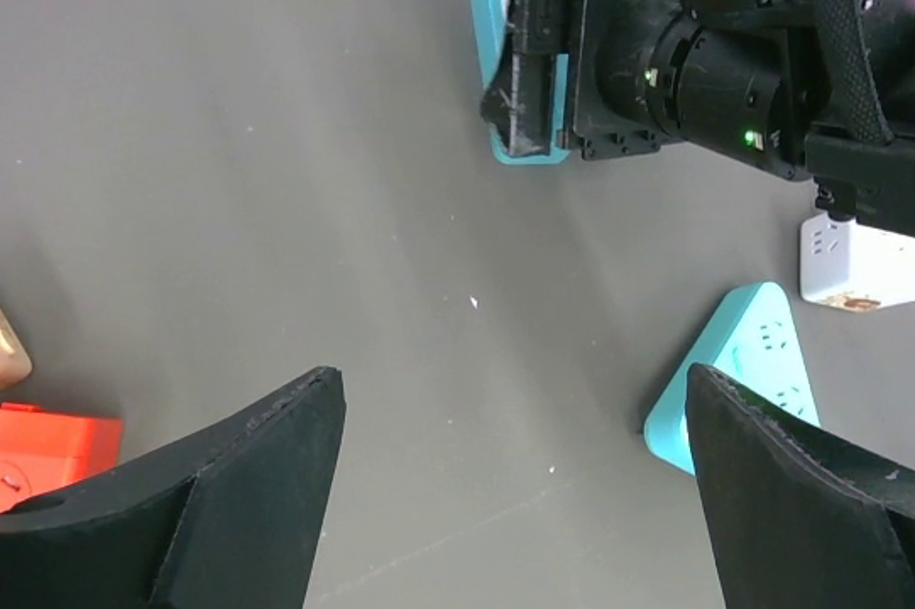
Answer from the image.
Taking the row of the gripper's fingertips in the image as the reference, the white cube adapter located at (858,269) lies above it.
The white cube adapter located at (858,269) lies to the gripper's right.
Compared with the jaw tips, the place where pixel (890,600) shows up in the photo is lower.
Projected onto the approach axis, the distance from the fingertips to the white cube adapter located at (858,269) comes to 19.9 centimeters.
